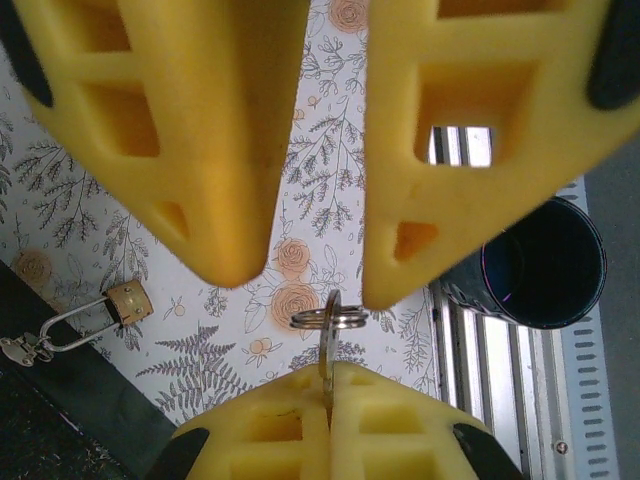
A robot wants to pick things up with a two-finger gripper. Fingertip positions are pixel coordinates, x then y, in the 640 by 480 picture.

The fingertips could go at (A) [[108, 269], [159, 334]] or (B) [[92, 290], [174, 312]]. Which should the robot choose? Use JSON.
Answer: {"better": "A", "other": "slips"}

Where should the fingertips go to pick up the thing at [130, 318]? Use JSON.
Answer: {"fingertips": [[112, 272], [152, 332]]}

